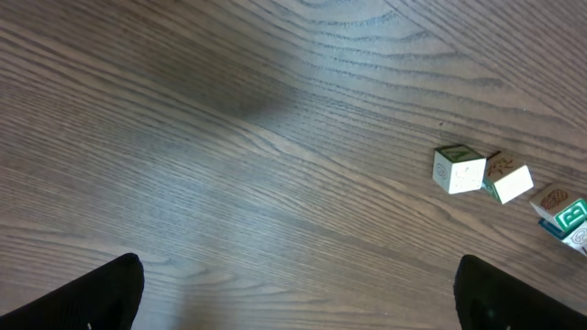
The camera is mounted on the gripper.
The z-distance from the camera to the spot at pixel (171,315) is 0.330 m.
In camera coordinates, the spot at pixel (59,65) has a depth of 0.205 m.
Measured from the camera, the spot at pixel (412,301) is 0.365 m away.
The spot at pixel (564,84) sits 0.257 m from the camera.
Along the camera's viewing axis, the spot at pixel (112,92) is 0.217 m out.
